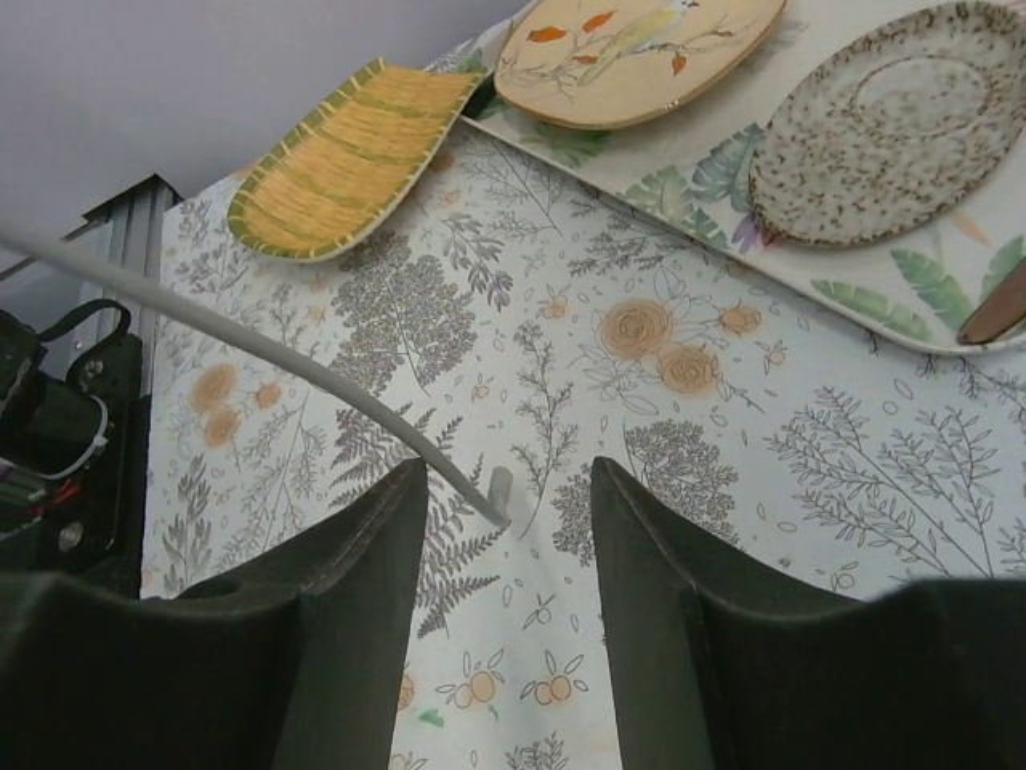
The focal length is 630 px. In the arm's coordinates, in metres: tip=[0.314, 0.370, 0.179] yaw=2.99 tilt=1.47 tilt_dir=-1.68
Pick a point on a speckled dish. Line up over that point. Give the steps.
Speckled dish: pixel (903, 121)
Spot straight below the gripper: (631, 628)
Offset right in the image ≈ 0.178 m
Offset up in the image ≈ 0.247 m
Image right, in the arm's axes = (cos(yaw), sin(yaw)) = (cos(2.99), sin(2.99)) = (-0.989, 0.151)
Image up, in the arm's axes = (-sin(yaw), cos(yaw)) = (-0.151, -0.989)
Move = offset right × image right + offset up × image up = 0.178 × (-0.989, 0.151) + 0.247 × (-0.151, -0.989) = (-0.213, -0.217) m
Goal = tip + move = (0.314, 0.370) + (-0.213, -0.217) = (0.101, 0.153) m
Length of the move = √((-0.213)² + (-0.217)²) = 0.304 m
Lined up before the move (within 0.02 m)? 0.304 ≥ 0.02, so no
